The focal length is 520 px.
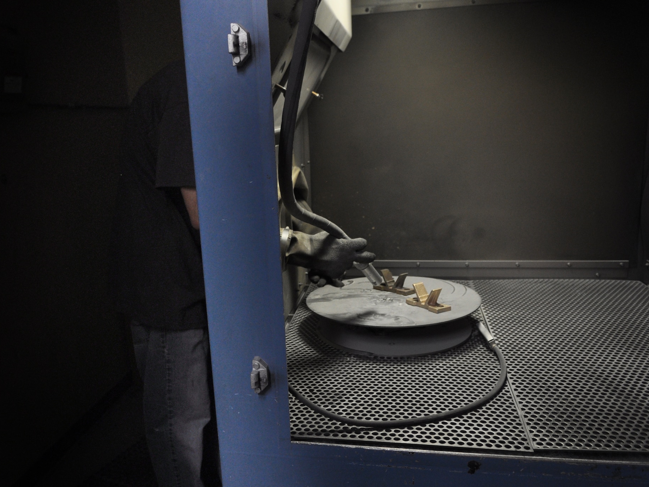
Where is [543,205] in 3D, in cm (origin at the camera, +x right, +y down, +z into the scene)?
(71, -12, 169)

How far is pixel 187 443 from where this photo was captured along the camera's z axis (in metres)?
1.36

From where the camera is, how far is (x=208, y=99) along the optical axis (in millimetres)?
735

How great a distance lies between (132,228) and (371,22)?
3.25 ft

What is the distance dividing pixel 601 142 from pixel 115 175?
6.25ft

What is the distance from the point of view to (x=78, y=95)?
2080 millimetres

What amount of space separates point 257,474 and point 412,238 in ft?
3.58

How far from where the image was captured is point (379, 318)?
3.80 feet

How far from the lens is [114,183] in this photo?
2286 mm

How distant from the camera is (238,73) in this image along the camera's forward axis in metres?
0.71

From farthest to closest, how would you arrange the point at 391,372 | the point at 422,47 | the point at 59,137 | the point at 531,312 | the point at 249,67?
the point at 59,137
the point at 422,47
the point at 531,312
the point at 391,372
the point at 249,67

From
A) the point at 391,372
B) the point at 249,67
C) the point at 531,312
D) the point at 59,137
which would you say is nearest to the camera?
the point at 249,67

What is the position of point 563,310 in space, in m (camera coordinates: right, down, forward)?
(0.65, 0.18, 1.41)

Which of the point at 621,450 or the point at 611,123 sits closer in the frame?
the point at 621,450

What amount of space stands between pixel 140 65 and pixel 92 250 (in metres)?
0.85

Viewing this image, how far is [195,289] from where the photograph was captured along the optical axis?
1.31 meters

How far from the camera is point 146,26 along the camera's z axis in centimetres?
225

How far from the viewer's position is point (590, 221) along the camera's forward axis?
167 centimetres

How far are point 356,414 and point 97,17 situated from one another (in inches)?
78.6

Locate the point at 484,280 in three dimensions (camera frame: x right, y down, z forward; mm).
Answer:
(531, 121, 1722)

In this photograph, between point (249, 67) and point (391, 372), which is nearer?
point (249, 67)

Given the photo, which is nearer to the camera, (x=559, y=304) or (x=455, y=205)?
(x=559, y=304)

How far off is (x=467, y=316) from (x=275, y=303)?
66 cm
